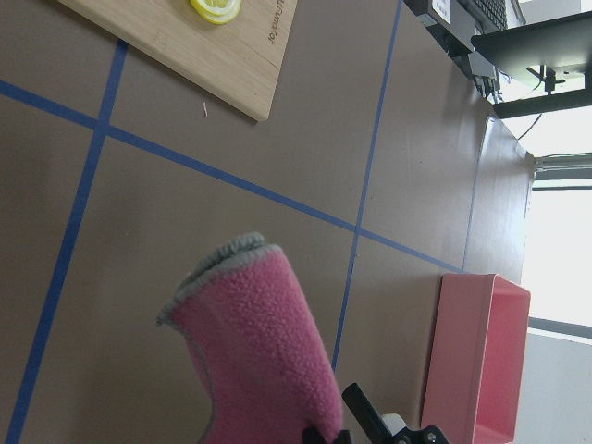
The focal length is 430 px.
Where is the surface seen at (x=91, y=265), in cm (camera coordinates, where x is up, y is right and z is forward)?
(-3.5, -17.8, 37.2)

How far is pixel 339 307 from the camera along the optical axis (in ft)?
2.043

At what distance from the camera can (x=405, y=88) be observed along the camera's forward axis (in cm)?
73.3

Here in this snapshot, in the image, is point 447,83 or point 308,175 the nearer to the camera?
point 308,175

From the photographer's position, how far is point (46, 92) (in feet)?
1.125

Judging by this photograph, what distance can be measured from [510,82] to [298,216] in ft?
3.016

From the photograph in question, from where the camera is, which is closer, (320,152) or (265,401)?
(265,401)

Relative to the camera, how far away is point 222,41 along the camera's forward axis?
0.445 metres

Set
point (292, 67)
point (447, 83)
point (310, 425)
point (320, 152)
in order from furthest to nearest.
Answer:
point (447, 83) > point (320, 152) > point (292, 67) > point (310, 425)

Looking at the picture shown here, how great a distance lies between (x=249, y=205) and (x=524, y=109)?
2.713 feet

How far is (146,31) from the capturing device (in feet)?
1.264

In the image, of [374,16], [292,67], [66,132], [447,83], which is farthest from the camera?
[447,83]

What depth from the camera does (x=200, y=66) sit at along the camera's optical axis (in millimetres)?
427

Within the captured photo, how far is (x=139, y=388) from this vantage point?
16.02 inches

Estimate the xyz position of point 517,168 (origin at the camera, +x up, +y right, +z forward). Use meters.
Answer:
(0.150, 0.595, 1.157)

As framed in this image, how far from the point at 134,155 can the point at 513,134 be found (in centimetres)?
104.4

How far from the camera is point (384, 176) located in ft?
2.281

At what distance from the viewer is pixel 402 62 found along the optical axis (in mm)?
726

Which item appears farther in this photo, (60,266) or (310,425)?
(60,266)

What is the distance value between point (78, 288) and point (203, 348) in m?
0.227

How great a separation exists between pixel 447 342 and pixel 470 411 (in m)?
0.122

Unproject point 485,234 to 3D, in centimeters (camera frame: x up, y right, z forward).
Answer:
(-2.3, 44.1, 100.7)

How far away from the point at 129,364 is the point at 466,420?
610mm
